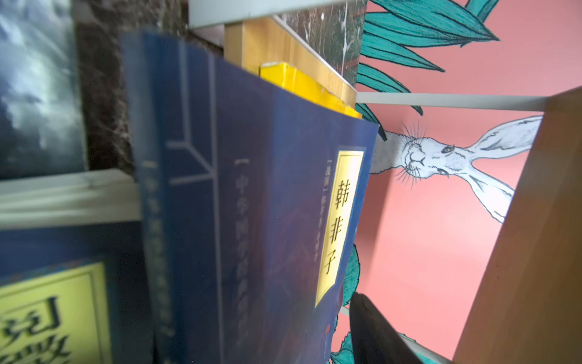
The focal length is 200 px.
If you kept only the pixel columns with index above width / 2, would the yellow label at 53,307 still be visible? no
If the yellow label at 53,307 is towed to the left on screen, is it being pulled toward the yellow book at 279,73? no
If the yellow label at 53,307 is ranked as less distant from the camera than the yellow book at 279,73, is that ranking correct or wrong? correct
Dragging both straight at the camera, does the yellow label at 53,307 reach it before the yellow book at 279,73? yes
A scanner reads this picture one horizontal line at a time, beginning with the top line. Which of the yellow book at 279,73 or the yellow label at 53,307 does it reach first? the yellow book
